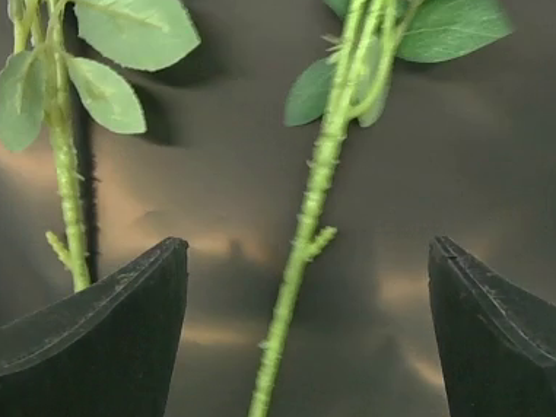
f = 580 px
Q1. camera to pixel [454, 25] distance pls
Give it in millimetres. Answer in JSON.
A1. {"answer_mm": 187}

Q2. Give me the depth of pixel [212, 165]. Give it in millimetres. Answer in JSON.
A2. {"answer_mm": 216}

Q3. What's the camera depth reading for pixel [359, 398], in millimetres? Answer in JSON.
A3. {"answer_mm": 218}

Q4. How long would a straight line from pixel [359, 398] to pixel [333, 369] be, in millimetres? Answer in JSON.
A4. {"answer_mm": 15}

